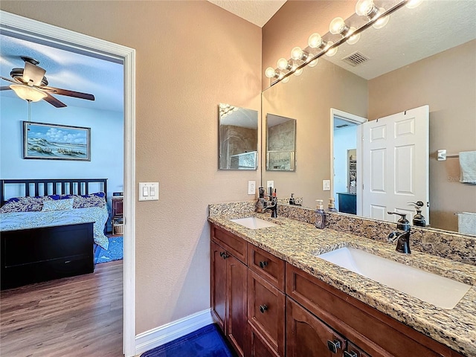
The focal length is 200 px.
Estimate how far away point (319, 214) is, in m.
1.318
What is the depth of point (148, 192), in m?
1.396
